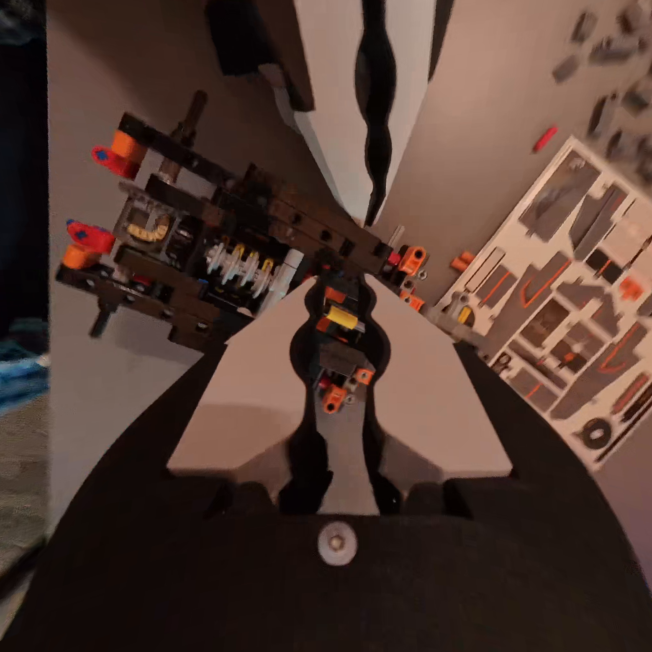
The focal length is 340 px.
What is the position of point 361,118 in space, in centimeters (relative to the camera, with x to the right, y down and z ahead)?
(1.5, -8.4, 13.0)

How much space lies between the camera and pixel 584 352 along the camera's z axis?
21.4cm

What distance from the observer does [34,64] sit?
0.707 ft

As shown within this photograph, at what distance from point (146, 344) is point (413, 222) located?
0.628 ft

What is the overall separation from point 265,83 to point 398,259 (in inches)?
5.27

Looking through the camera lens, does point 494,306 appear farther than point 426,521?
Yes

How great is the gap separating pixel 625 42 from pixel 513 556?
10.89 inches

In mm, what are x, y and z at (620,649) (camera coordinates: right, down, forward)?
(35, 38, 40)

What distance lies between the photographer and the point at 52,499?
251 mm

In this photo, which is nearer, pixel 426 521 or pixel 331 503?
pixel 426 521

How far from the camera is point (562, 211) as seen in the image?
0.652 feet

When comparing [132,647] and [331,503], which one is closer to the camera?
[132,647]

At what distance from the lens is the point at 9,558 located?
1154 mm

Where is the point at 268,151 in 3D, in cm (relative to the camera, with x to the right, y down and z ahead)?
(-3.4, -10.9, 20.4)

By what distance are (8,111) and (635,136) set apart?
386 mm

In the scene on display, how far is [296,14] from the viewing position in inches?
3.99

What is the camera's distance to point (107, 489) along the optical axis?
63 mm

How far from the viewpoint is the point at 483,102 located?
0.194 m

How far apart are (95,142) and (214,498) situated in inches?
9.30

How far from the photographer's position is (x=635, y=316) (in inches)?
8.23

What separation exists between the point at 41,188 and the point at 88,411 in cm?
15.5
